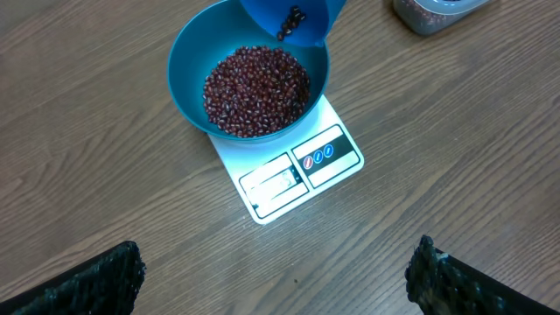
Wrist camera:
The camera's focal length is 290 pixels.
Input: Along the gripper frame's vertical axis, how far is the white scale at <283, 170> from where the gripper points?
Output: You'd move 4in down.
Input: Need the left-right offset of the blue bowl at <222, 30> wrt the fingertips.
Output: 3in to the left or so.
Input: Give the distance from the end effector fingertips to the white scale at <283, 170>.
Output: Close to 10in.
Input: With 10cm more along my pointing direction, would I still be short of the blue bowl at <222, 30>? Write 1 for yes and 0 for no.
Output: 1
